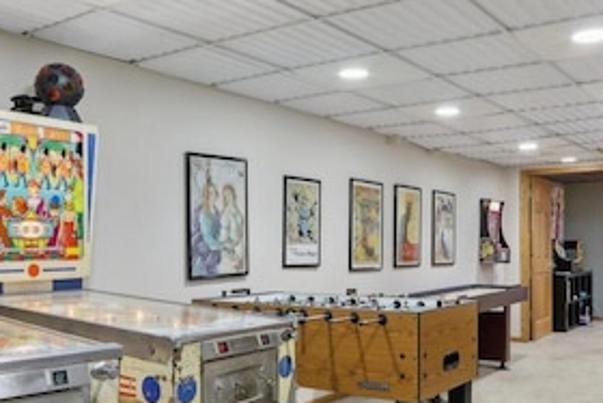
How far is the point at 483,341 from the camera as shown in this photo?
7293 millimetres

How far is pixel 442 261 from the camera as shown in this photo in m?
7.85

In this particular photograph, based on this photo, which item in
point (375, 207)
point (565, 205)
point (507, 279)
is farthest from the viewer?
point (565, 205)

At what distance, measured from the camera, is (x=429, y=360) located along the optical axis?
3458mm

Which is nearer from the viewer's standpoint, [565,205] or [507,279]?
[507,279]

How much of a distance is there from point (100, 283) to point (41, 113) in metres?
1.08

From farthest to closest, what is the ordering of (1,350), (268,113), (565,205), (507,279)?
(565,205) > (507,279) > (268,113) > (1,350)

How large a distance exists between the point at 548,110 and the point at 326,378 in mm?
3186

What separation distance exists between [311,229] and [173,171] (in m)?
1.61

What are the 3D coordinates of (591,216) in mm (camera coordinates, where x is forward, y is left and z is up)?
(11981, -5093, -290)

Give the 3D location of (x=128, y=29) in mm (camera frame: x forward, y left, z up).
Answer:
(3549, 891, 875)

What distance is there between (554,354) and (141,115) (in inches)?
236

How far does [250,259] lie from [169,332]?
2934mm

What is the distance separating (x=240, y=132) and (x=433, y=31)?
1.89 metres

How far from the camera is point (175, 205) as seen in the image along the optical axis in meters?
4.44

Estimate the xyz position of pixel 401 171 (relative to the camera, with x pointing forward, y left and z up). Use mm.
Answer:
(7125, -1043, 299)

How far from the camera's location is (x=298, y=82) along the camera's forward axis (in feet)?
15.4

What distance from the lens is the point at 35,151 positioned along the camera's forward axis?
308 cm

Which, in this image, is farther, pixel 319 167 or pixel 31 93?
pixel 319 167

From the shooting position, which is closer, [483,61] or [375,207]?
[483,61]

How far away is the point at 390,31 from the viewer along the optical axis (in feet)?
11.8

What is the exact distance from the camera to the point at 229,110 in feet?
16.3

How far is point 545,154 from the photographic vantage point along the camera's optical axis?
326 inches
